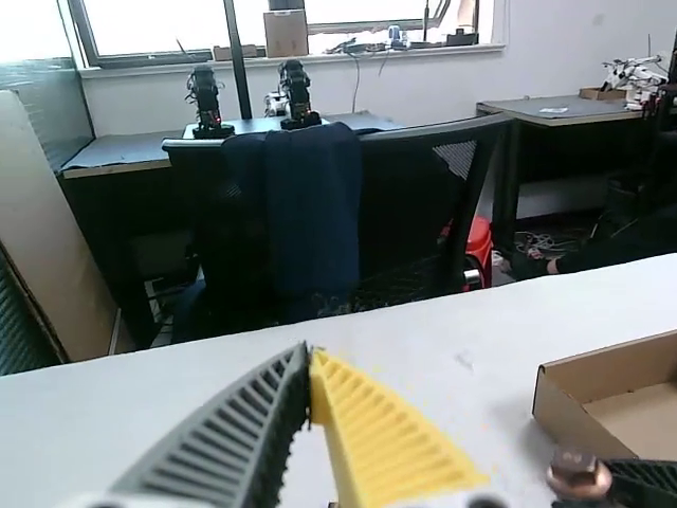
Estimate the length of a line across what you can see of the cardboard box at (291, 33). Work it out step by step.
Physical size: about 19.6 cm
Opposite edges: (266, 35), (307, 32)
Size in pixels = sqrt((307 - 266)^2 + (35 - 32)^2) = 41 px
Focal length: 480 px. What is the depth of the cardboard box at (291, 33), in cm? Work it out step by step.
Distance from the camera = focal length * physical size / size in pixels = 480 * 19.6 / 41 = 229.5 cm
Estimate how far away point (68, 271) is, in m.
1.312
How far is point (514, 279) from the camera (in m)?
2.357
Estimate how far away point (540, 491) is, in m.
0.322
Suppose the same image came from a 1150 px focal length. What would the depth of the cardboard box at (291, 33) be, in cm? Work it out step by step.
Distance from the camera = focal length * physical size / size in pixels = 1150 * 19.6 / 41 = 549.8 cm
